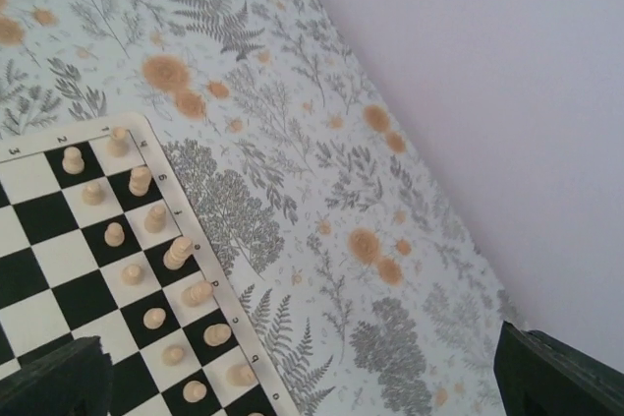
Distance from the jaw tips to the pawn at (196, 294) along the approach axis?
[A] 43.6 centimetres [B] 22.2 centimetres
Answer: [B]
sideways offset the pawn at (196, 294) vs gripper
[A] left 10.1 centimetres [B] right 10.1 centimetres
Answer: [A]
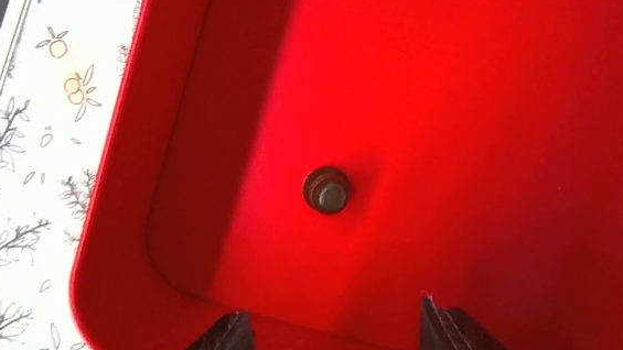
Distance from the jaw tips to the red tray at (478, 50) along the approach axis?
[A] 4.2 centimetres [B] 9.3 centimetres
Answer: [B]
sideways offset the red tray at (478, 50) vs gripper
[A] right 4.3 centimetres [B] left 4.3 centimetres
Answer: [A]
